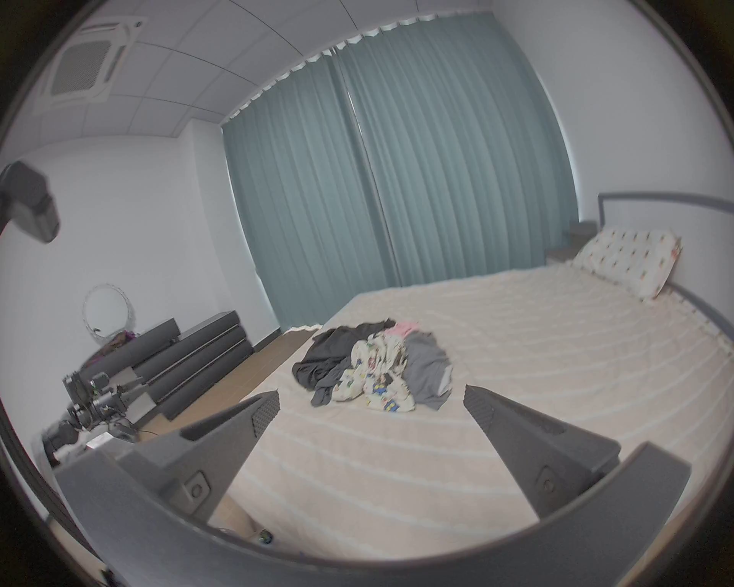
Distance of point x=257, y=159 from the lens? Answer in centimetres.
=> 174.1
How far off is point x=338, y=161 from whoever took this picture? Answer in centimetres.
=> 154.2
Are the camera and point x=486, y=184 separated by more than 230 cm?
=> No
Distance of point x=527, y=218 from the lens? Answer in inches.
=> 49.4
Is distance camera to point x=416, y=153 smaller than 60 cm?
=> No
